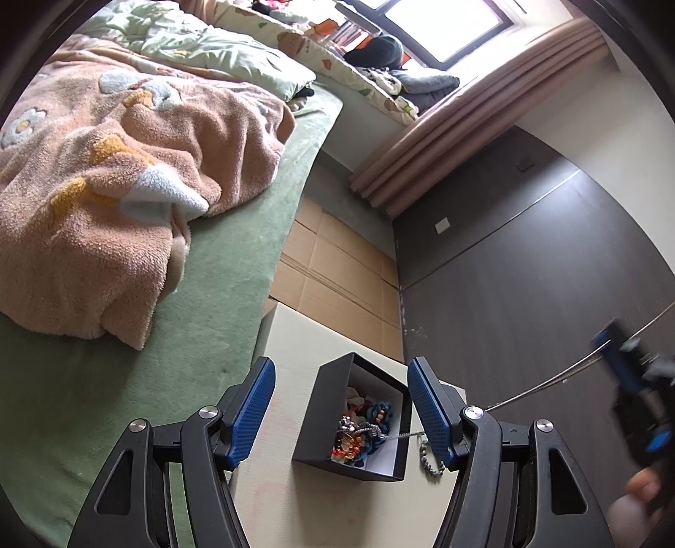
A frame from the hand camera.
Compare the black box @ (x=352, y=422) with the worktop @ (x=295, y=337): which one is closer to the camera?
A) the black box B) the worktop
A) the black box
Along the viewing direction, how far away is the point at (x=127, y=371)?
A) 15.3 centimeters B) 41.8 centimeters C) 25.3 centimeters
A) 15.3 centimeters
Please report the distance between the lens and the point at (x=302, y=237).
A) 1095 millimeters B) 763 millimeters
A) 1095 millimeters
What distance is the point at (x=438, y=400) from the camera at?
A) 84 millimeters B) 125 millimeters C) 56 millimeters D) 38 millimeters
A) 84 millimeters
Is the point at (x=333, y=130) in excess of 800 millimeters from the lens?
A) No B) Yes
B) Yes
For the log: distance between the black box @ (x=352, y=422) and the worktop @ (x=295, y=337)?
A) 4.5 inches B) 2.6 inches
A) 4.5 inches
